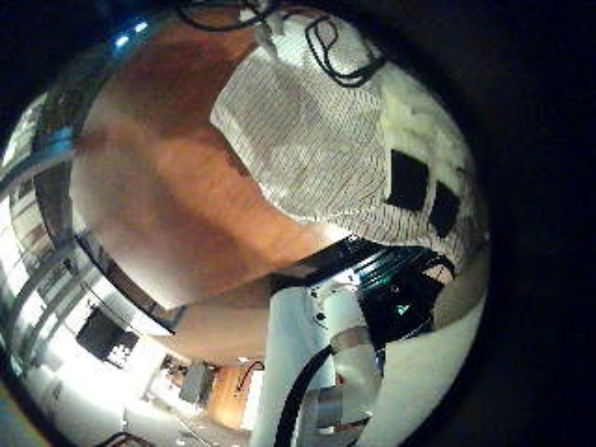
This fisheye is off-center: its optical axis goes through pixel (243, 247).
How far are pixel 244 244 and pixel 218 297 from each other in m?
1.46

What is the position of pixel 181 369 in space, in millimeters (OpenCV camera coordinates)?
(-2651, 5312, 4473)

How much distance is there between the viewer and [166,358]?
459.5cm

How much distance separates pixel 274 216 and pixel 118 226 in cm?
37.9

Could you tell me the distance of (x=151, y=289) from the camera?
1.330ft

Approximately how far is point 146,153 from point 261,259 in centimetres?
28.2

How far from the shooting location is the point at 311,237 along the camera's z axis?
0.21 metres

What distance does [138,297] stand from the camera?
206.5 centimetres

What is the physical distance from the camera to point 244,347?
93.23 inches

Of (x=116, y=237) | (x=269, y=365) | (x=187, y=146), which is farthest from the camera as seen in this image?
(x=269, y=365)

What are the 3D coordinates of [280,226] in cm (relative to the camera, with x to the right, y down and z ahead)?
(5.9, -3.4, 21.1)

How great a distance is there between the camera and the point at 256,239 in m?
0.23

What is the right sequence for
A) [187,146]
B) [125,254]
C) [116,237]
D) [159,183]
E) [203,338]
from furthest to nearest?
1. [203,338]
2. [125,254]
3. [116,237]
4. [159,183]
5. [187,146]

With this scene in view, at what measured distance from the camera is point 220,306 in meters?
1.66

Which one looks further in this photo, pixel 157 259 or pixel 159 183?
pixel 157 259

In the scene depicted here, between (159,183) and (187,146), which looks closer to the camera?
(187,146)

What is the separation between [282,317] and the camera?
37.69 inches

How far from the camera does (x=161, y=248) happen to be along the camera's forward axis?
289mm

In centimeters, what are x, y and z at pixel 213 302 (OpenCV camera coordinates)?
(-36.5, 68.4, 164.5)

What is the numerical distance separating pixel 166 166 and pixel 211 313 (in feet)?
6.44

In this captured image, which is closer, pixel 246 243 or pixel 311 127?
pixel 311 127

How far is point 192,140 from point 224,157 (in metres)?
0.06

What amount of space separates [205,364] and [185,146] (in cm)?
636.6
